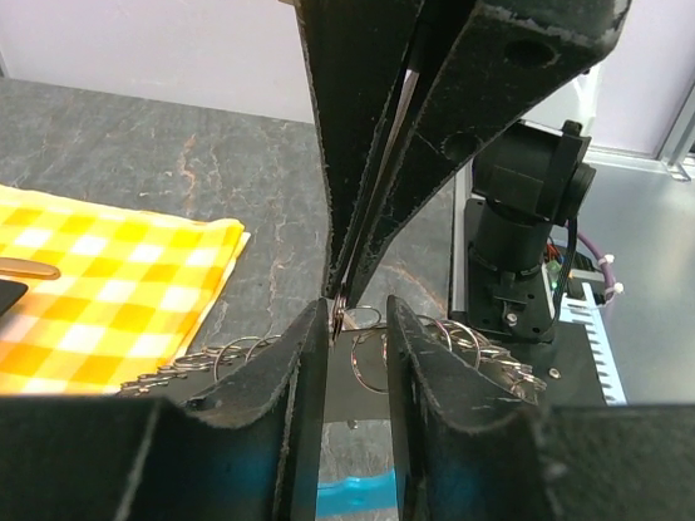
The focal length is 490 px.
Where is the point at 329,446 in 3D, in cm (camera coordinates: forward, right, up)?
(31.5, -1.1, -11.8)

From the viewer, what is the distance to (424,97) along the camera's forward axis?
9.5 cm

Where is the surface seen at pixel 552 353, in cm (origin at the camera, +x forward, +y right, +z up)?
(38.1, 16.1, -7.3)

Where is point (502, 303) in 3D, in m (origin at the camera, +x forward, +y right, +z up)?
(0.407, 0.129, -0.035)

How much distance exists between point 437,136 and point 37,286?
40.0cm

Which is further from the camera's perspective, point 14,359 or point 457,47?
point 14,359

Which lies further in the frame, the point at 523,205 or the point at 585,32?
the point at 523,205

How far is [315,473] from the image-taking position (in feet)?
0.43

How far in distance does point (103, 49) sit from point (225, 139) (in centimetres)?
27.1

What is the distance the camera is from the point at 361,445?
31.7 cm

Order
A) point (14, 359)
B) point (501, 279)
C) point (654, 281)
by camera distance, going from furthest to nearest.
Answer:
point (654, 281) → point (501, 279) → point (14, 359)

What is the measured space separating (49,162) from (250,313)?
0.34m

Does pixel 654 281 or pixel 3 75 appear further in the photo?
pixel 3 75

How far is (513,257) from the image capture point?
422mm

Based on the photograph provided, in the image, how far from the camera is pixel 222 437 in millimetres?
45

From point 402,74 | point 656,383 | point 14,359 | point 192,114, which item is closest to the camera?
point 402,74

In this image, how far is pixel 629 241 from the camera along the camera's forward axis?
0.51 meters

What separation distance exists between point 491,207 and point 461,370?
0.34 meters

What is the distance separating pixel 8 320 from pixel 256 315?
18.0 cm

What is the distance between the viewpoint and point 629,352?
39.1 cm

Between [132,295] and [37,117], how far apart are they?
15.57 inches

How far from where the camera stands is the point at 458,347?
0.17 meters

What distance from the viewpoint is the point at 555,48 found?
0.07 m
